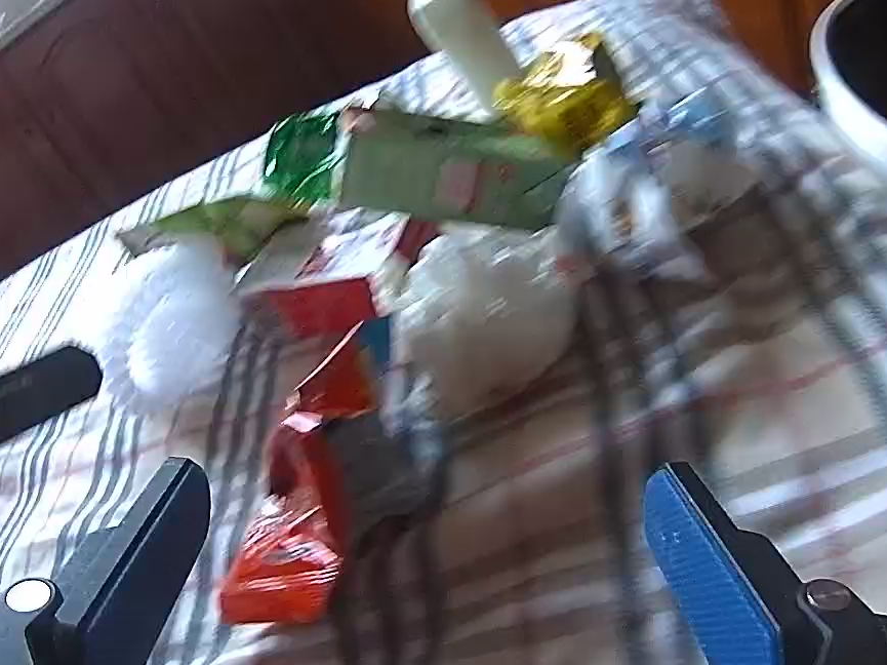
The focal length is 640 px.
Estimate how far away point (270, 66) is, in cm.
152.1
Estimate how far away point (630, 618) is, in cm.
13.2
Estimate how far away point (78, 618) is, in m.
0.07
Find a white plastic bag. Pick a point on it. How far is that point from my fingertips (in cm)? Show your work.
Where the fingertips would meet: at (428, 467), depth: about 12.9 cm
White plastic bag: at (486, 305), depth: about 17.3 cm
Ahead = object depth - fingertip depth = 17.3 - 12.9 = 4.4 cm
Right of the fingertips: about 1.6 cm
Down from the fingertips: about -3.3 cm
Total distance = sqrt(ahead^2 + right^2 + down^2) = sqrt(4.4^2 + 1.6^2 + (-3.3)^2) = 5.7 cm
